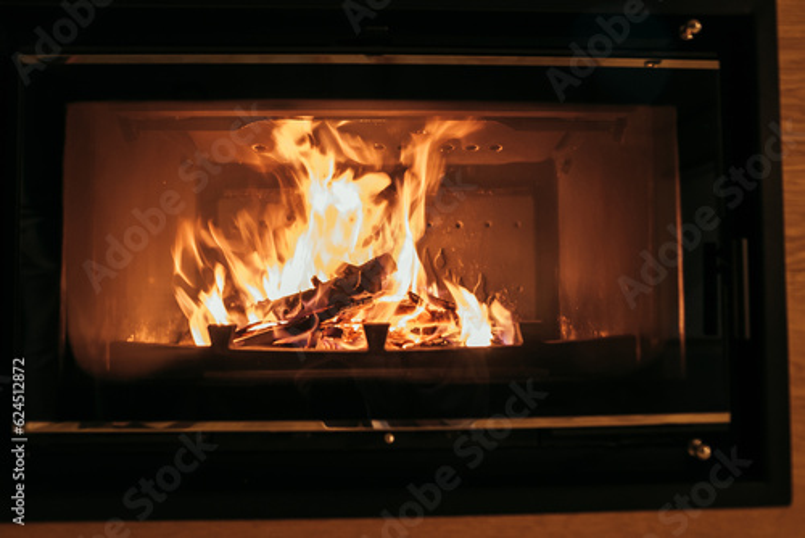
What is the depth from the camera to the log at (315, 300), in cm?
85.4
